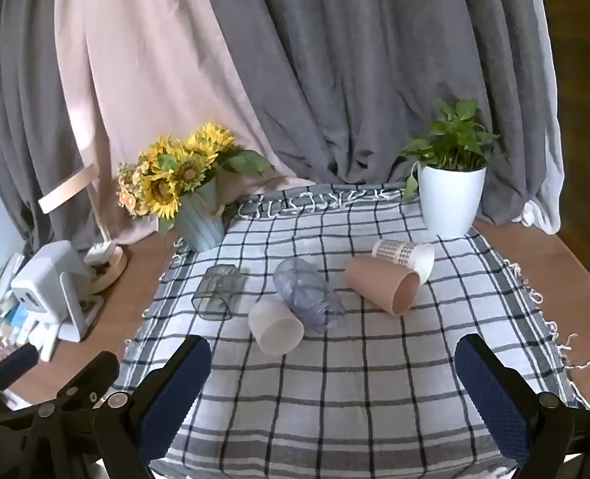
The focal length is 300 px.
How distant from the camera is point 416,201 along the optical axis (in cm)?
66.9

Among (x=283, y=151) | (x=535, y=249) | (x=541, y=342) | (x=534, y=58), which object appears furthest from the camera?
(x=283, y=151)

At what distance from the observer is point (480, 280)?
435mm

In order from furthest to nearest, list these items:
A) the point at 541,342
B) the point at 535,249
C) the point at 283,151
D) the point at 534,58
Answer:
the point at 283,151 → the point at 535,249 → the point at 534,58 → the point at 541,342

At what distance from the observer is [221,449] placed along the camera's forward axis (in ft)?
0.976

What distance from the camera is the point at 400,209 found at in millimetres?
669

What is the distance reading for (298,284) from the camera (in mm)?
434

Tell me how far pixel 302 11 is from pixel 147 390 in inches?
25.25

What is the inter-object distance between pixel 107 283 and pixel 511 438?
0.810 meters

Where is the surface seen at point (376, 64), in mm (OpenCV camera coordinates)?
(148, -345, 495)

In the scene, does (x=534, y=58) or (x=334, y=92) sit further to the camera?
(x=334, y=92)

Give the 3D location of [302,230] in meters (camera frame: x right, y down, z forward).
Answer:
(0.017, -0.021, 0.672)

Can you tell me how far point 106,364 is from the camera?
0.131m

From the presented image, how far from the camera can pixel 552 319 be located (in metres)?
0.328

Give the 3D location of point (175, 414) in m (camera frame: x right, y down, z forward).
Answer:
(-0.040, 0.054, 0.077)

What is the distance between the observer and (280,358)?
0.404 metres

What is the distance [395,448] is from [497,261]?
1.248 feet

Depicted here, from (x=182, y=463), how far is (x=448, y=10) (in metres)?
0.855

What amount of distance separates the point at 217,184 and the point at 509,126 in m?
0.620

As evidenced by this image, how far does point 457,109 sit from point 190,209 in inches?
22.67

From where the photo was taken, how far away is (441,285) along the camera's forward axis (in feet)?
1.474

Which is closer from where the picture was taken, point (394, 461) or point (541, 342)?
point (394, 461)

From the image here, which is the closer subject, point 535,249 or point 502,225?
point 535,249
